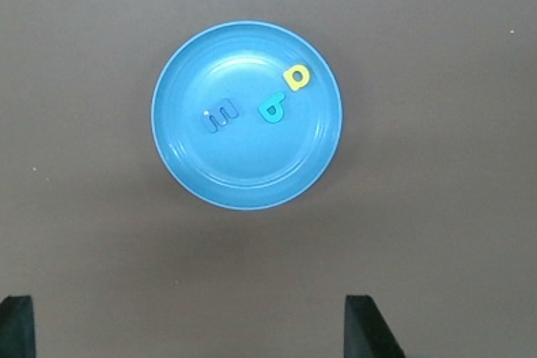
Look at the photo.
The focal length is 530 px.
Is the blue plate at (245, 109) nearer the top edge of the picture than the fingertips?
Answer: yes
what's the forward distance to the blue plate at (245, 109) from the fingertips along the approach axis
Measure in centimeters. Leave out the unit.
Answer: 40.0
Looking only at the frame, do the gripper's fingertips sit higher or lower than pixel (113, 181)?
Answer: lower
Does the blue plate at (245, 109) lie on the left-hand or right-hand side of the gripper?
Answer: right
